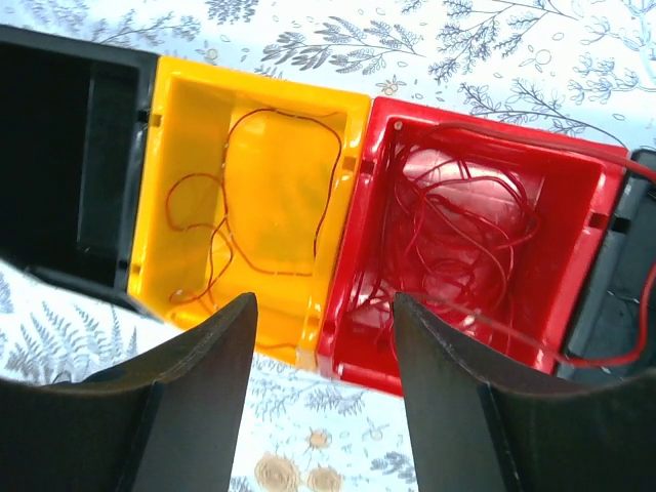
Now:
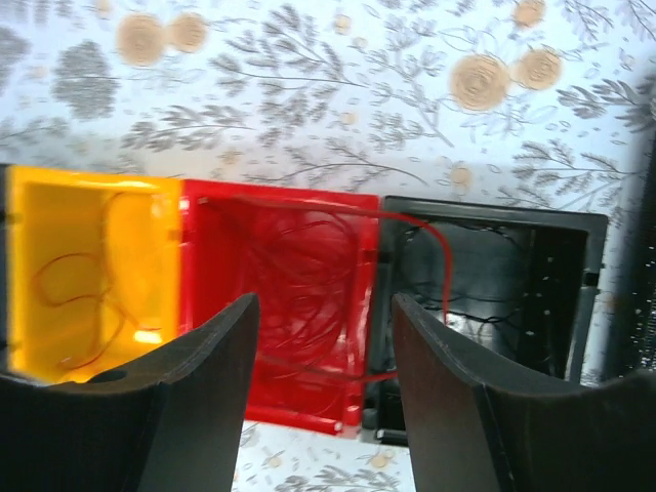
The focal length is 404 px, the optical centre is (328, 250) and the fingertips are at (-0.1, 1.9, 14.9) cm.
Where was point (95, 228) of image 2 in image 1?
[221, 147]
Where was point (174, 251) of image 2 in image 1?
[349, 183]
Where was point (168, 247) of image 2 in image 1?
[345, 177]
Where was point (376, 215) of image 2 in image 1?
[626, 171]
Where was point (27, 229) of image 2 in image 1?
[166, 134]
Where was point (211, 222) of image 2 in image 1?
[389, 156]
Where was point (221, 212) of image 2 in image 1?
[400, 146]
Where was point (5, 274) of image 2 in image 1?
[140, 183]
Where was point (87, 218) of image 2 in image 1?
[217, 135]
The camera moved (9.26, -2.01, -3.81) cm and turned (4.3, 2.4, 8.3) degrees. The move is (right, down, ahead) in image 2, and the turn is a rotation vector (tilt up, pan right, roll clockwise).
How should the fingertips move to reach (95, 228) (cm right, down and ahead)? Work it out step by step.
Match in image 1: (221, 147)
Lens distortion: small
Corrected for the turn = (221, 147) rotated by (-4.3, -2.4, -8.3) degrees = (193, 195)
Shift in x = 193 − 95 = 98 px
Pixels from centre = 193 − 328 = -135 px
Depth = (focal length × move right − pixels from centre × move ahead) ÷ shift = (404 × 9.26 − (-135) × (-3.81)) ÷ 98 = (3741.04 − 514.35) ÷ 98 = 3226.69 ÷ 98 = 32.9 cm
Right of the camera ≈ -19.1 cm
Down from the camera ≈ -1.9 cm
Offset = (right, down, depth) − fingertips = (-19.1, -1.9, 32.9) − (-0.1, 1.9, 14.9) = (-19.0, -3.8, 18.0) cm
Would closing now pinch that exact spot? no
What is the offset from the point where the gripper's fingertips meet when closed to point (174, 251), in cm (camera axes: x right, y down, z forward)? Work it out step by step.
Match in image 1: (349, 183)
Lens distortion: small
Corrected for the turn = (349, 183) rotated by (-4.3, -2.4, -8.3) degrees = (324, 213)
Shift in x = 324 − 174 = 150 px
Pixels from centre = 324 − 328 = -4 px
Depth = (focal length × move right − pixels from centre × move ahead) ÷ shift = (404 × 9.26 − (-4) × (-3.81)) ÷ 150 = (3741.04 − 15.24) ÷ 150 = 3725.8 ÷ 150 = 24.8 cm
Right of the camera = (x − centre x) × depth ÷ focal length = (174 − 328) × 24.8 ÷ 404 = -9.5 cm
Down from the camera = (y − centre y) × depth ÷ focal length = (251 − 250) × 24.8 ÷ 404 = 0.1 cm
Offset = (right, down, depth) − fingertips = (-9.5, 0.1, 24.8) − (-0.1, 1.9, 14.9) = (-9.4, -1.8, 9.9) cm
Would closing now pinch that exact spot? no
